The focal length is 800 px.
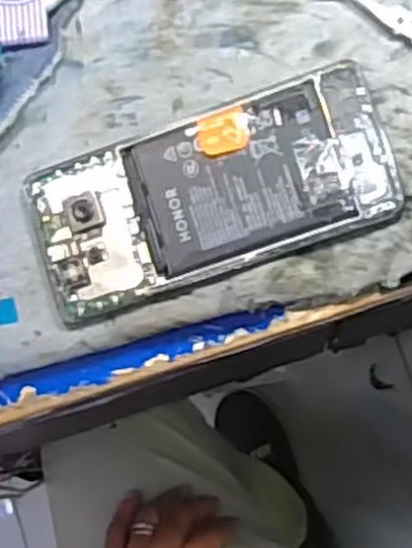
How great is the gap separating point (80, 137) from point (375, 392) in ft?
2.75

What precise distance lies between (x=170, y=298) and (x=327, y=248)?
0.07 m

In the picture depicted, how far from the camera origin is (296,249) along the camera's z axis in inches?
14.13

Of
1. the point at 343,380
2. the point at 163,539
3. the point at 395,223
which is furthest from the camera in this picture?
the point at 343,380

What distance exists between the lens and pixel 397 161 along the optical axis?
361 millimetres

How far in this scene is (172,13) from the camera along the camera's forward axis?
392 millimetres

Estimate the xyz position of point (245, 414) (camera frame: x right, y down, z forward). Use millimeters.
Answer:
(55, 197, 1108)

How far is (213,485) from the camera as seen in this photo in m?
0.63

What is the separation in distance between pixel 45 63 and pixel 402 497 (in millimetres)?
903

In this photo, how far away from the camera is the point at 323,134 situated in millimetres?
365

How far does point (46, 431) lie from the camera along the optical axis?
57.0 centimetres

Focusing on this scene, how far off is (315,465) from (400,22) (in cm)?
86.6

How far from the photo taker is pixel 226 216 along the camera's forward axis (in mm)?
363

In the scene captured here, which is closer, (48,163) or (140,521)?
(48,163)

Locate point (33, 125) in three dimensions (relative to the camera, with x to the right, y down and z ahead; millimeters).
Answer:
(-82, -69, 389)

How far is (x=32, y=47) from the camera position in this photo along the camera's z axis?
39.2 cm

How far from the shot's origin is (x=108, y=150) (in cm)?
38.1

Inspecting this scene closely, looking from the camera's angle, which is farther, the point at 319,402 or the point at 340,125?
the point at 319,402

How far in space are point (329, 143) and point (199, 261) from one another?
0.08 m

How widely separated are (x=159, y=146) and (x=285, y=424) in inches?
32.78

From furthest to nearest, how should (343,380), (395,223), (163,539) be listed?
(343,380) > (163,539) > (395,223)

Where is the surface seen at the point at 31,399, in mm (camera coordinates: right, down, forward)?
(-84, 61, 380)
